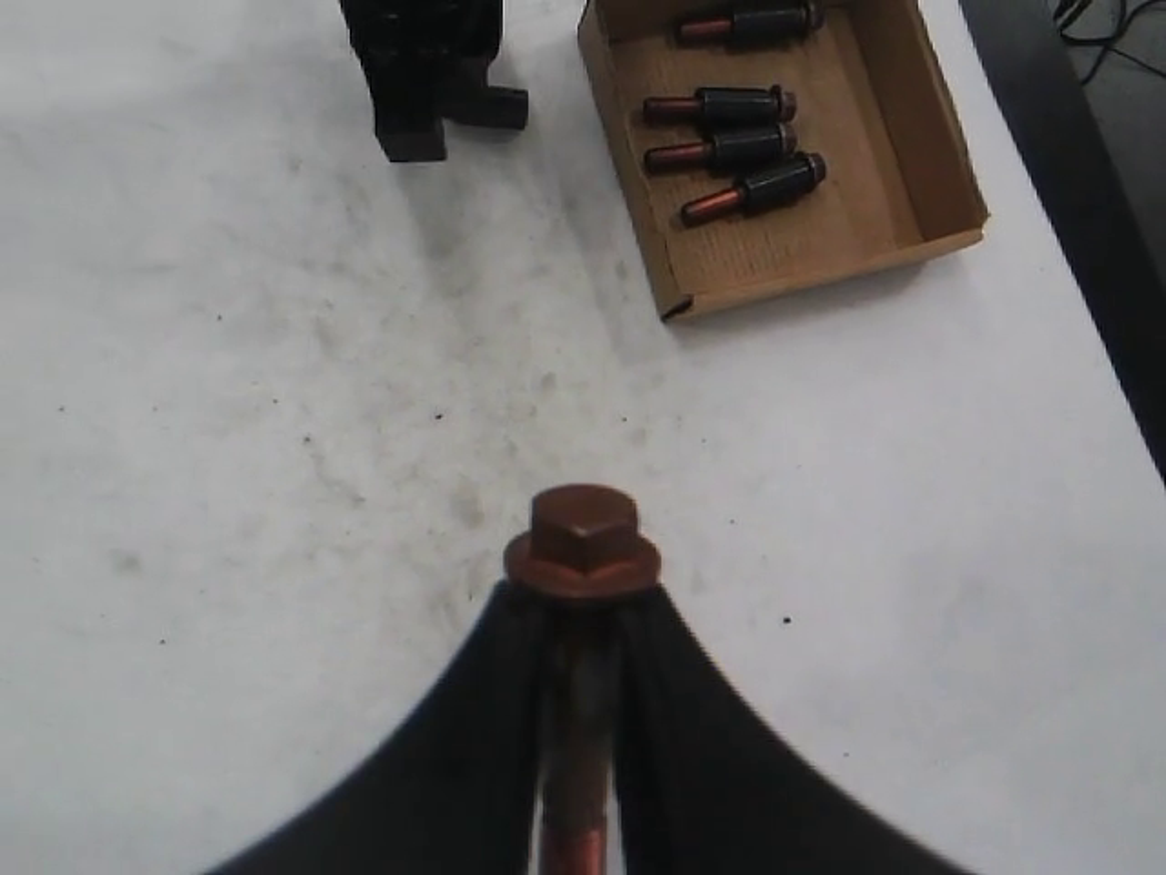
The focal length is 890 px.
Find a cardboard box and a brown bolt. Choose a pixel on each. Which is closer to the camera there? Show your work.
Cardboard box: pixel (900, 201), depth ≈ 45.3 cm
Brown bolt: pixel (585, 547), depth ≈ 10.7 cm
Depths: 10.7 < 45.3
Answer: brown bolt
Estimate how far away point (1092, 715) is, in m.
0.43
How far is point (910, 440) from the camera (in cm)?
43.5
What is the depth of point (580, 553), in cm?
10.8
